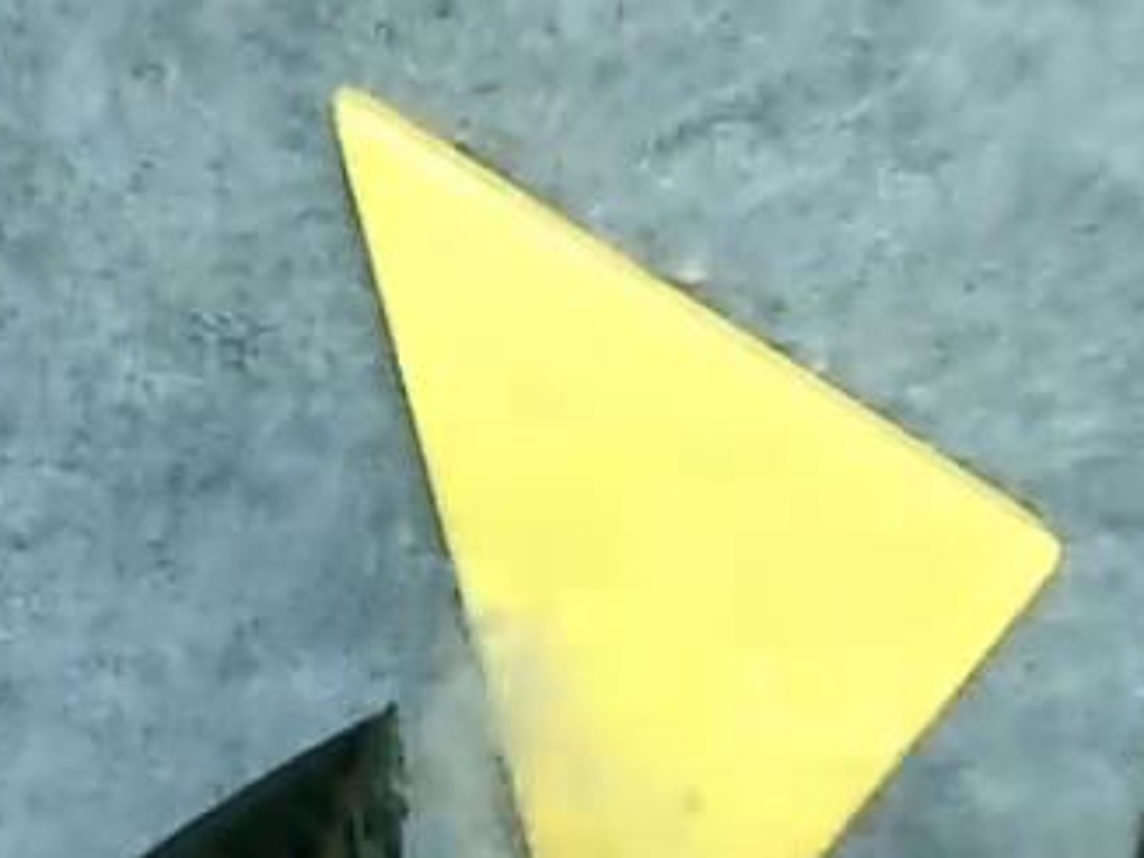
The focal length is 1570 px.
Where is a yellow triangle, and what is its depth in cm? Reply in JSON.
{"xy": [729, 586], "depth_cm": 13.4}
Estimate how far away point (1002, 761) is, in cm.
14.8
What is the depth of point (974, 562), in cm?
13.3
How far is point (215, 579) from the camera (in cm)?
14.5
